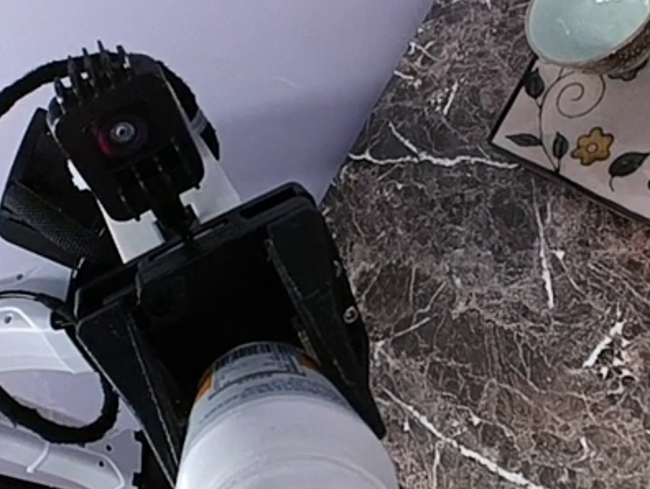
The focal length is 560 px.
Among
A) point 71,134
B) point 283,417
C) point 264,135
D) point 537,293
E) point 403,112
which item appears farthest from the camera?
point 264,135

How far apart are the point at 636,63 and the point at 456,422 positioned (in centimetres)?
30.9

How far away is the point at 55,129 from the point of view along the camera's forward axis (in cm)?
14.1

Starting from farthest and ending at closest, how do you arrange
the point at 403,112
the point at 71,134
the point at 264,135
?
the point at 264,135 → the point at 403,112 → the point at 71,134

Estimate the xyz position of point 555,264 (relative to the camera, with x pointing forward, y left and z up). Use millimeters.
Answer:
(397, -172, -14)

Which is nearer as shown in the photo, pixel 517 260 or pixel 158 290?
pixel 158 290

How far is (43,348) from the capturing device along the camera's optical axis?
30.9cm

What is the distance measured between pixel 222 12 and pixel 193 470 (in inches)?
24.06

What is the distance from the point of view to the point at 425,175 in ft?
1.823

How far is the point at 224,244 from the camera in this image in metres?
0.194

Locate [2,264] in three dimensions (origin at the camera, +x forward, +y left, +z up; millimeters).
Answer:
(577, 371, -19)

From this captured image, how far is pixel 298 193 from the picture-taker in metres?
0.212

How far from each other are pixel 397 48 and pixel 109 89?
0.637 metres

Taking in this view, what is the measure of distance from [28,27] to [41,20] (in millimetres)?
16

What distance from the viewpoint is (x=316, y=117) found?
27.80 inches

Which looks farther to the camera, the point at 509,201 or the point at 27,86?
the point at 509,201

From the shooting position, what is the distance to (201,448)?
0.348ft

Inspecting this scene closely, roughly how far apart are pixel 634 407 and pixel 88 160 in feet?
1.076

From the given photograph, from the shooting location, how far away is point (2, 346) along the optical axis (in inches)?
12.23

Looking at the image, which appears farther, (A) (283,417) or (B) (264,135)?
(B) (264,135)

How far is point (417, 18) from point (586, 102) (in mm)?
373

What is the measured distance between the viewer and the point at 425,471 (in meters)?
0.416

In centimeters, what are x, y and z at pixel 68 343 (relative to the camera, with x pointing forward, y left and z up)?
(30.3, 15.0, -5.6)
